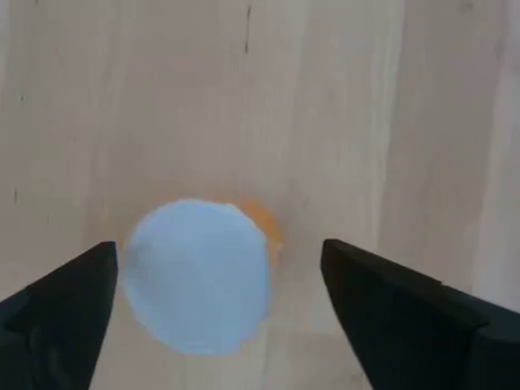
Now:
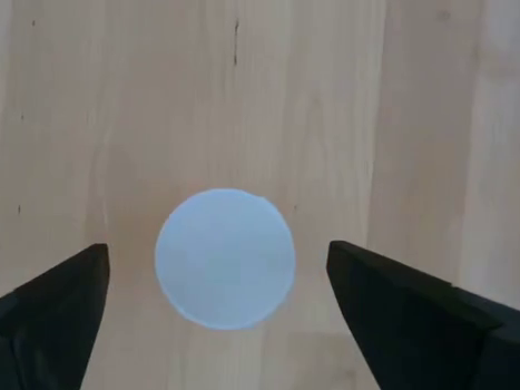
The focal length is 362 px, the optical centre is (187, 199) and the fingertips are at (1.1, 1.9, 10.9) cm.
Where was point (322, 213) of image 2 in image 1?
[331, 208]
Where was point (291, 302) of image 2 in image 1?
[295, 302]
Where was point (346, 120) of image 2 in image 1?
[361, 115]
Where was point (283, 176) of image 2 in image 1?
[292, 169]
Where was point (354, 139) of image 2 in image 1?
[368, 134]
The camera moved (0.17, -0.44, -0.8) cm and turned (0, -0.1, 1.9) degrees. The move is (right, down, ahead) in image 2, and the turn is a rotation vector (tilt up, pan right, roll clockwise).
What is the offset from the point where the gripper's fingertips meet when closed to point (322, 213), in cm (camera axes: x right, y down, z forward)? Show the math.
Same point in image 1: (331, 208)
Lens distortion: small
With the camera's turn undone = (331, 208) rotated by (0, 0.1, -1.9) degrees = (332, 203)
Disparity in x = 332 − 322 = 10 px
Pixels from centre = 332 − 187 = 145 px
Depth = (focal length × move right − pixels from centre × move ahead) / disparity = (362 × 0.17 − 145 × (-0.8)) / 10 = (61.54 − (-116)) / 10 = 177.54 / 10 = 17.8 cm
Right of the camera = (x − centre x) × depth / focal length = (322 − 187) × 17.8 / 362 = 6.6 cm
Down from the camera = (y − centre y) × depth / focal length = (213 − 199) × 17.8 / 362 = 0.7 cm
From the fingertips = (right, down, depth) − fingertips = (6.6, 0.7, 17.8) − (1.1, 1.9, 10.9) = (5.5, -1.2, 6.9) cm
Would closing now pinch that exact spot? no
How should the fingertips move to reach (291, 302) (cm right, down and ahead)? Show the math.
Same point in image 1: (295, 302)
Lens distortion: small
With the camera's turn undone = (295, 302) rotated by (0, 0.1, -1.9) degrees = (299, 298)
Disparity in x = 299 − 291 = 8 px, too small to triangulate
Estimated depth ≈ 17.9 cm
Right of the camera = (x − centre x) × depth / focal length = (291 − 187) × 17.9 / 362 = 5.1 cm
Down from the camera = (y − centre y) × depth / focal length = (302 − 199) × 17.9 / 362 = 5.1 cm
From the fingertips = (right, down, depth) − fingertips = (5.1, 5.1, 17.9) − (1.1, 1.9, 10.9) = (4.0, 3.2, 7.0) cm
Would closing now pinch that exact spot? no
